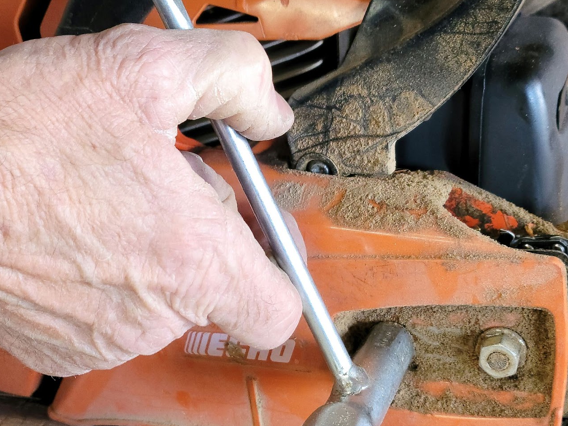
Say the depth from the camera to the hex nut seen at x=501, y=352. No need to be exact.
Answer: 15 in
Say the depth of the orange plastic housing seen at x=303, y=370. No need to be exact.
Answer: 16 in
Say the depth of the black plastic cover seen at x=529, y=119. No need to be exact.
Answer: 15 in
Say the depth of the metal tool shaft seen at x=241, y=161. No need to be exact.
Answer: 13 in
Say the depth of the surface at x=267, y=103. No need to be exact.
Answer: 13 in
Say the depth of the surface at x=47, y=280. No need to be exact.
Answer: 13 in
